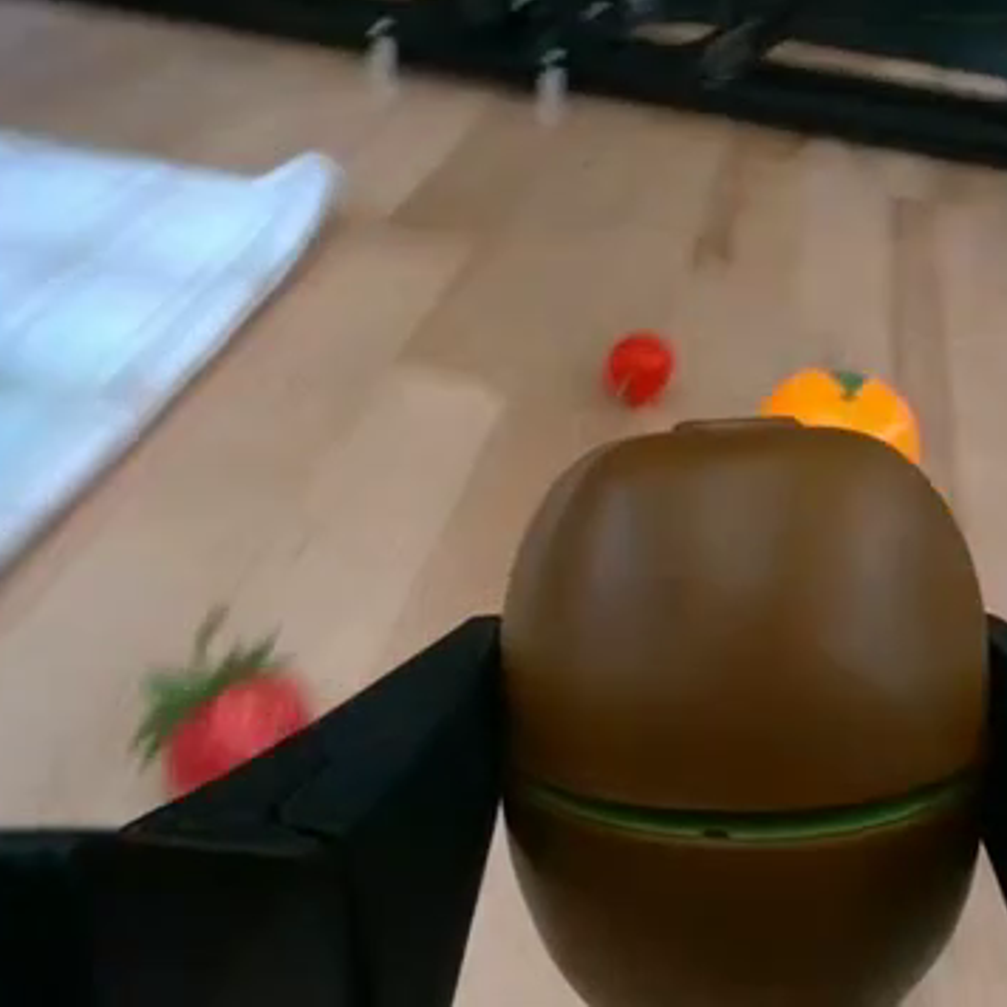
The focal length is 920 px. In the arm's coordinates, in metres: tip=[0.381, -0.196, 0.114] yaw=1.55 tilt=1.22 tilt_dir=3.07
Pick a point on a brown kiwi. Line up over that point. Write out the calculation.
Brown kiwi: at (748, 700)
Where the gripper would land: (729, 667)
Error right in the image ≈ -0.005 m (measured parallel to the ground, though from here the point appears right of the landing spot)
Error up in the image ≈ -0.022 m
Image right, in the arm's axes = (cos(yaw), sin(yaw)) = (cos(1.55), sin(1.55)) = (0.021, 1.000)
Image up, in the arm's axes = (-sin(yaw), cos(yaw)) = (-1.000, 0.021)
Move = error right * image right + error up * image up = -0.005 * (0.021, 1.000) + (-0.022) * (-1.000, 0.021) = (0.022, -0.005) m
Target = tip + move = (0.381, -0.196) + (0.022, -0.005) = (0.403, -0.201) m
Length of the move = sqrt(0.022^2 + (-0.005)^2) = 0.023 m
Lined up to begin with (within 0.02 m)? 0.023 >= 0.02, so no
